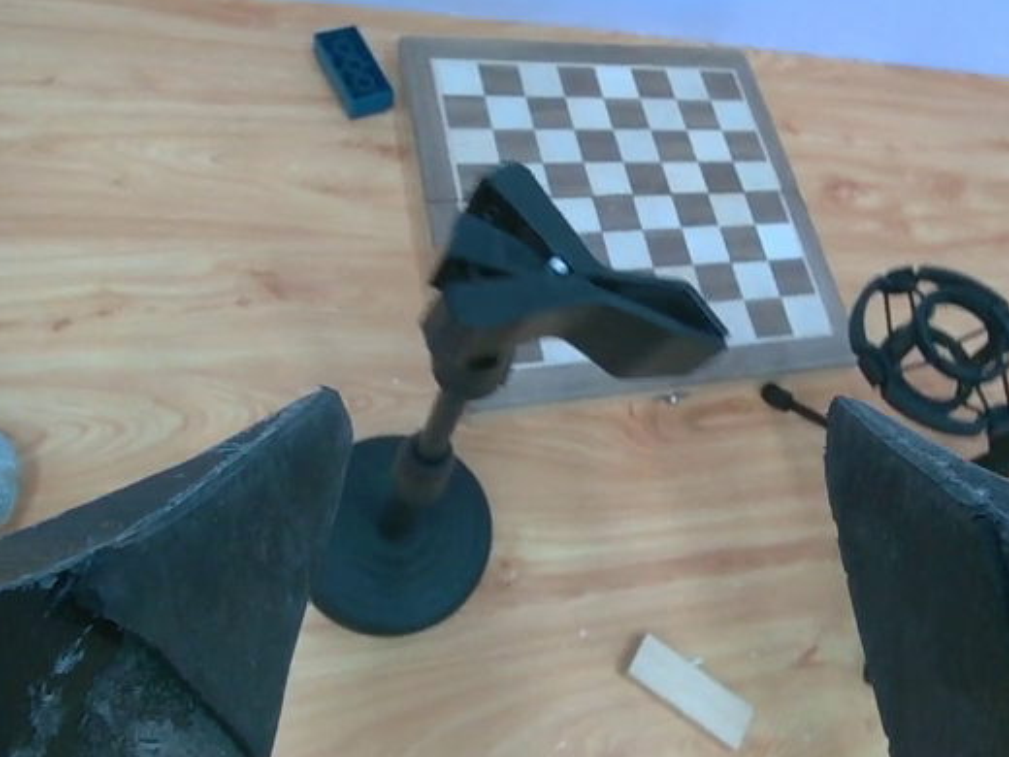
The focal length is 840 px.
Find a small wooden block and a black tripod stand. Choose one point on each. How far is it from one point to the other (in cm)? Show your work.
Small wooden block: at (656, 670), depth: about 46.8 cm
Black tripod stand: at (524, 288), depth: about 20.7 cm
Difference across the image: about 21.2 cm
Depth difference = 46.8 - 20.7 = 26.1 cm
Total distance = sqrt(difference across the image^2 + depth difference^2) = sqrt(21.2^2 + 26.1^2) = 33.6 cm
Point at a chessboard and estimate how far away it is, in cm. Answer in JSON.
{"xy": [639, 132], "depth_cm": 62.9}
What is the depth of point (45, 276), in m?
0.476
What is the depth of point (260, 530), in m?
0.110
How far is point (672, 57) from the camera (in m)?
0.679
